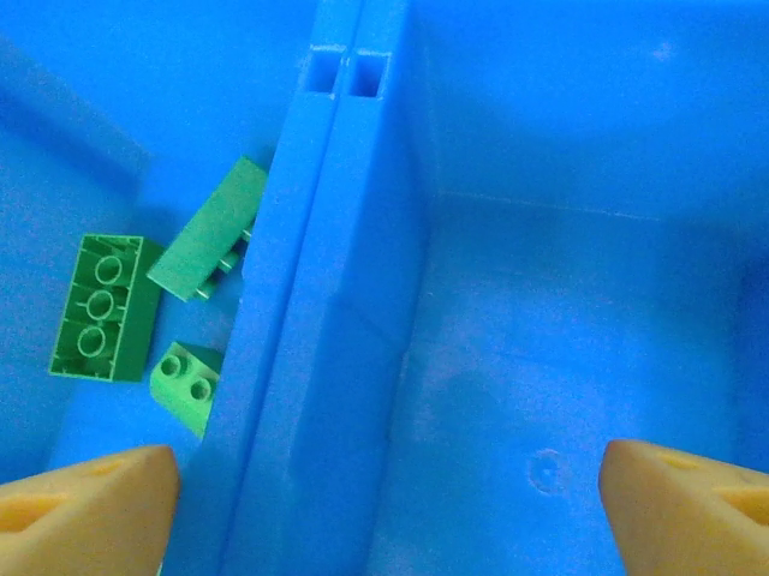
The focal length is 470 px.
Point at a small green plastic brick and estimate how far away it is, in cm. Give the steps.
Location: (105, 330)
Endpoints: (94, 378), (126, 236)
Span in pixels = √((126 − 94)² + (378 − 236)²) = 146 px
Physical span ≈ 6.3 cm
Depth = focal length × physical span ÷ span in pixels = 470 × 6.3 ÷ 146 = 20.3 cm
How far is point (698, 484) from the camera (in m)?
0.070
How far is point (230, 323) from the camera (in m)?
0.215
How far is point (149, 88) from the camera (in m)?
0.177
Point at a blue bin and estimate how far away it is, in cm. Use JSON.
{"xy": [506, 275], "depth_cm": 20.0}
